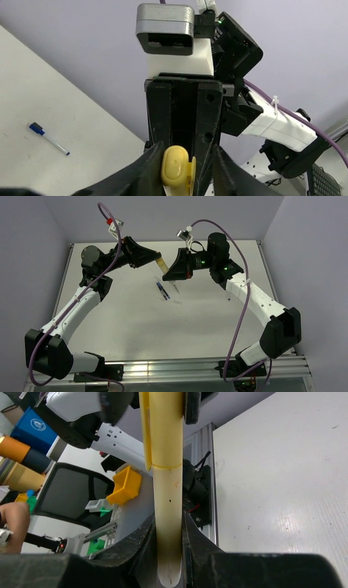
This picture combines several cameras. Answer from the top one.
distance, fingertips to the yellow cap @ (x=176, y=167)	2.2 centimetres.
